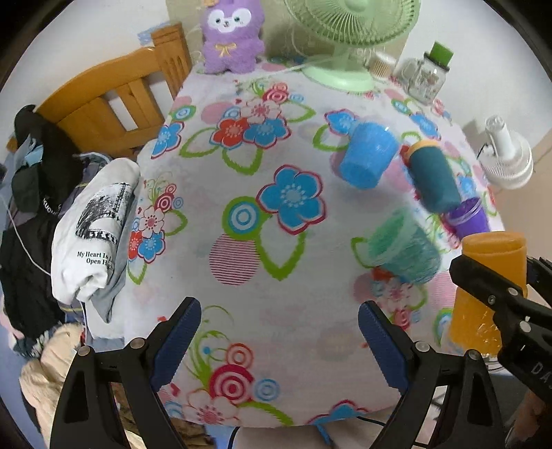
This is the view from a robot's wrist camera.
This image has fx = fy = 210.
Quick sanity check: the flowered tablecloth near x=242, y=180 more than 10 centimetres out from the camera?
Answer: yes
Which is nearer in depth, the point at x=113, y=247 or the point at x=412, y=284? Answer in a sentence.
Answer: That would be the point at x=412, y=284.
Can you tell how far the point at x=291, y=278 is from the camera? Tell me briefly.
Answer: 22.8 centimetres or so.
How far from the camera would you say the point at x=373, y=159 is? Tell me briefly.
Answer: Roughly 22.1 centimetres from the viewpoint.
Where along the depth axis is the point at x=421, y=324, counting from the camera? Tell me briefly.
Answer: 21.3 centimetres from the camera.
